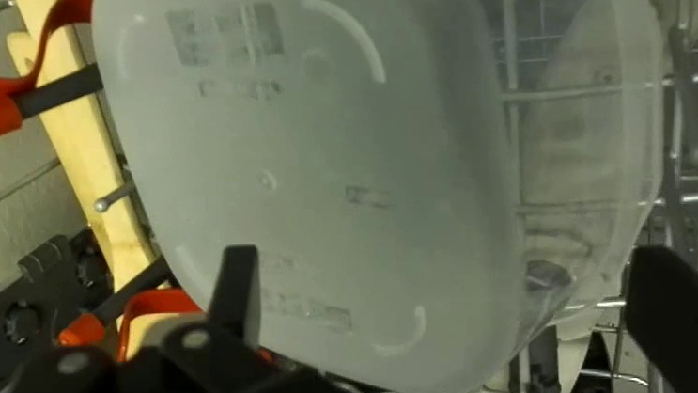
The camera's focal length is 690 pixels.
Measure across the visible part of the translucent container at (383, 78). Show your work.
Physical span ≈ 16.4 cm
Edges: (117, 130), (659, 130)
Apparent span = 659 − 117 = 542 px
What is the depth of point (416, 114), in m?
0.159
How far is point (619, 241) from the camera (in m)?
0.213
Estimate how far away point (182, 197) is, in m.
0.222
